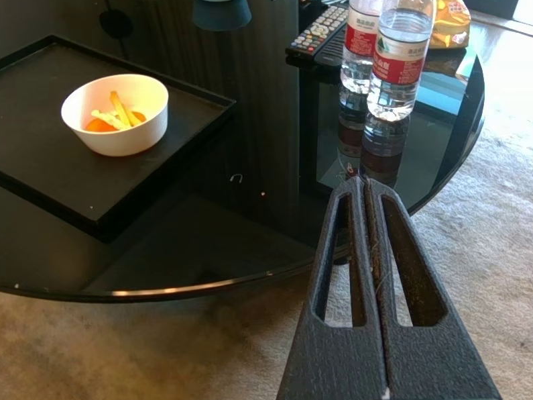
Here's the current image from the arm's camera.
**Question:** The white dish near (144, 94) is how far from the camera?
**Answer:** It's roughly 548 millimeters from the lens.

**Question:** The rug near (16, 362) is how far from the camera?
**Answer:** It's roughly 772 millimeters from the lens.

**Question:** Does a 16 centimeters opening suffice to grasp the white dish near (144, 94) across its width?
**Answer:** yes

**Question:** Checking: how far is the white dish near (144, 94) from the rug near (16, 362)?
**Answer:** ~584 millimeters

